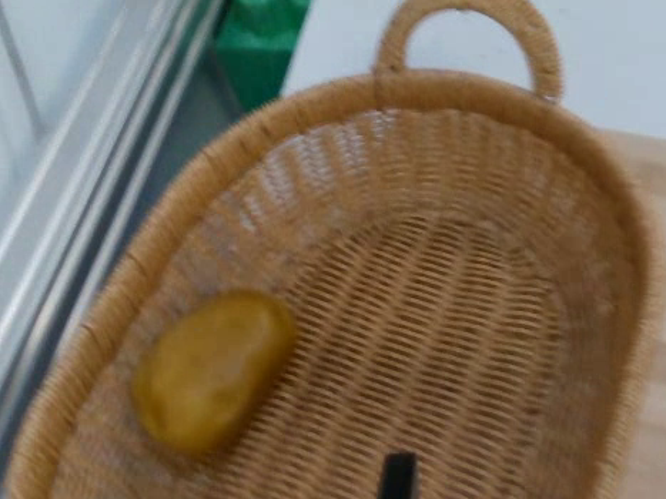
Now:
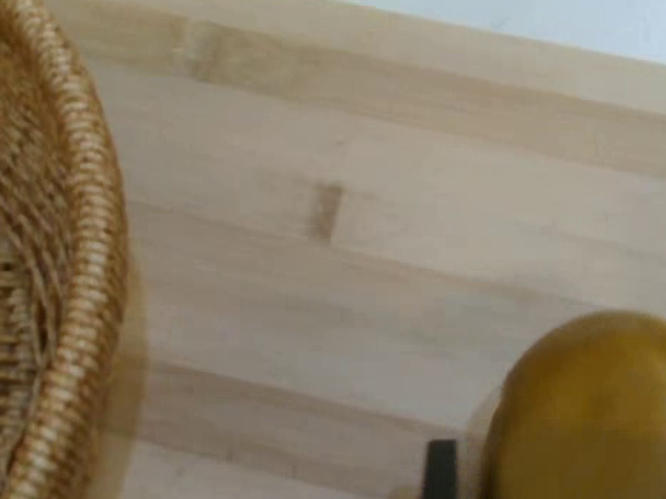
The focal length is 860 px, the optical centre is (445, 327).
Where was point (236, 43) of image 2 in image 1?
[658, 172]
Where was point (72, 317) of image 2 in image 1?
[647, 285]
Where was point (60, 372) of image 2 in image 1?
[649, 306]
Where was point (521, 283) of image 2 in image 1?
out of view
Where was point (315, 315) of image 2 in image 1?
out of view
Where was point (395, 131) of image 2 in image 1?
out of view
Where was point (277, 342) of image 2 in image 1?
out of view
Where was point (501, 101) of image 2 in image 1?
out of view
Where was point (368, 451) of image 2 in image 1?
out of view
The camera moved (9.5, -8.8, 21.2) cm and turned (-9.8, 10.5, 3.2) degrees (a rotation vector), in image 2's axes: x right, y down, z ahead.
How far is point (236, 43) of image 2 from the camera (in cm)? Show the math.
Same point in image 1: (658, 172)
Lens distortion: small
Corrected for the turn = (658, 172) rotated by (9.8, -10.5, -3.2) degrees = (489, 12)
Disparity in x = 489 − 236 = 253 px
Pixels from centre = 489 − 445 = 44 px
Depth = (focal length × move right − pixels from centre × move ahead) / disparity = (860 × 9.5 − 44 × 21.2) / 253 = (8170 − 932.8) / 253 = 7237.2 / 253 = 28.6 cm
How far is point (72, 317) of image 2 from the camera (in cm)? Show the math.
Same point in image 1: (647, 285)
Lens distortion: small
Corrected for the turn = (647, 285) rotated by (9.8, -10.5, -3.2) degrees = (482, 131)
Disparity in x = 482 − 72 = 410 px
Pixels from centre = 482 − 445 = 37 px
Depth = (focal length × move right − pixels from centre × move ahead) / disparity = (860 × 9.5 − 37 × 21.2) / 410 = (8170 − 784.4) / 410 = 7385.6 / 410 = 18.0 cm
